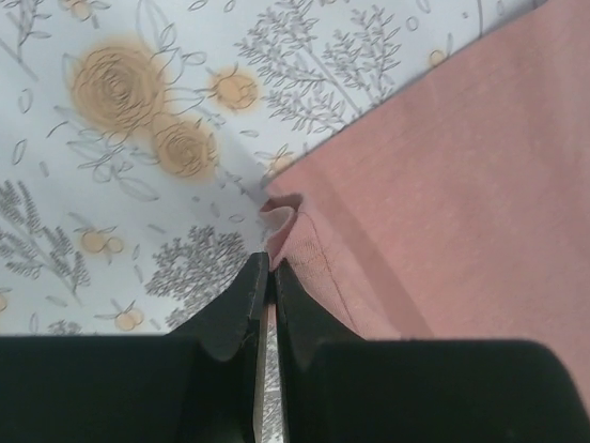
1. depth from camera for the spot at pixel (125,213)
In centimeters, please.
It's roughly 21.0 cm from the lens.
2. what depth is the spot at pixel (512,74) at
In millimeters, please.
Close to 230 mm.
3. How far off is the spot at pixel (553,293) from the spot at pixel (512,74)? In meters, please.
It comes to 0.138 m.
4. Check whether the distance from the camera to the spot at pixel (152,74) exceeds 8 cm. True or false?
true
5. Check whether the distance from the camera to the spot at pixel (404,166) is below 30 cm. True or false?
true
